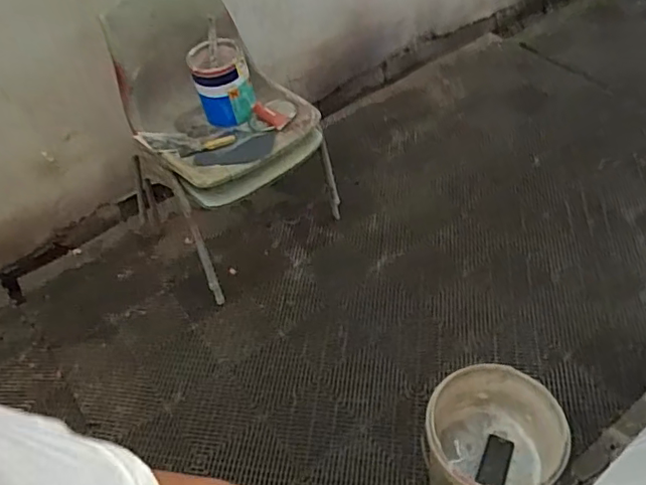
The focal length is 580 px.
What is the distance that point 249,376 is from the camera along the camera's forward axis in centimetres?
172.0

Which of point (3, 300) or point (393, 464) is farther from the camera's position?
point (3, 300)

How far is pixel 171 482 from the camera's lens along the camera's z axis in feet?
1.190

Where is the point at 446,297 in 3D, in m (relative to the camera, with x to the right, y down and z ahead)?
(0.389, 0.173, 1.834)

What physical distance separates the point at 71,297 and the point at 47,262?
0.666 feet

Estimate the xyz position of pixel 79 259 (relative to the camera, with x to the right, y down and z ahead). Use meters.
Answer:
(-0.842, 0.058, 2.015)

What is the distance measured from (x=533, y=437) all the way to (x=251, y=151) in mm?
1016

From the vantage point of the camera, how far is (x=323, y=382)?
5.517 feet

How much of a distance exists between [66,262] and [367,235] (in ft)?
3.441

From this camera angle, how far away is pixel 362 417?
1607 millimetres

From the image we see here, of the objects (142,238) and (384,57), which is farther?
(384,57)

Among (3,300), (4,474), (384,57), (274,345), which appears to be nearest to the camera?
(4,474)

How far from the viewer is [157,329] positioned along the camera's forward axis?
1.833 m

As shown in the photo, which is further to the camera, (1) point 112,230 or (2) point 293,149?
(1) point 112,230

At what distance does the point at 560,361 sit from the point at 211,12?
1.382 meters

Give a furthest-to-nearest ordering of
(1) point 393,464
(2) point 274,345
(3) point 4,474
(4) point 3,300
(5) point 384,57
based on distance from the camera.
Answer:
(5) point 384,57 → (4) point 3,300 → (2) point 274,345 → (1) point 393,464 → (3) point 4,474

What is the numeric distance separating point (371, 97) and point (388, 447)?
4.672 feet

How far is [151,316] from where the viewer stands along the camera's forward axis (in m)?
1.862

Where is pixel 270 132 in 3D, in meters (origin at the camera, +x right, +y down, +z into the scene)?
(-0.143, -0.298, 1.574)

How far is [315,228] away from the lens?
2.003 meters

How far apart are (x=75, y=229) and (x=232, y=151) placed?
0.825 metres

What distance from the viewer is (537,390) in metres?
1.343

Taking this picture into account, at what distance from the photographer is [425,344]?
5.770 feet
